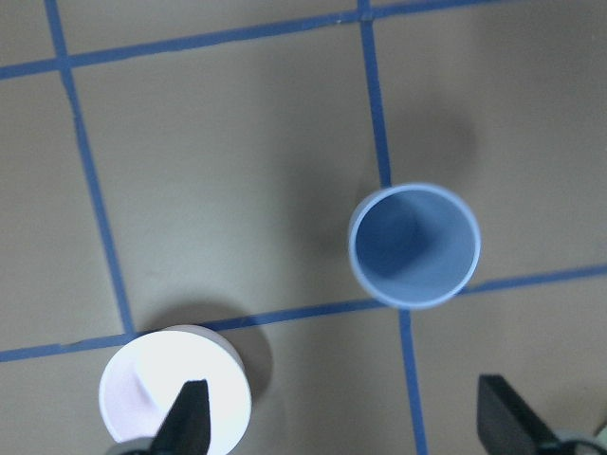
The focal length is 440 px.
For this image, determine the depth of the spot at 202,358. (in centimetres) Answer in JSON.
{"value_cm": 38.8}
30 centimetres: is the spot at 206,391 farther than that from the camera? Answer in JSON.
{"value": false}
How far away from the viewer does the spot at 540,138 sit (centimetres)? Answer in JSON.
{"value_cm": 36.0}
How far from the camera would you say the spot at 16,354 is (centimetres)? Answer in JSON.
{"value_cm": 39.5}
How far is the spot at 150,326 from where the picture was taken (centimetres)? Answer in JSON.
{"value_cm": 39.0}
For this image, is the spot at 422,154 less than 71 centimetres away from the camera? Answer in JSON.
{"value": true}
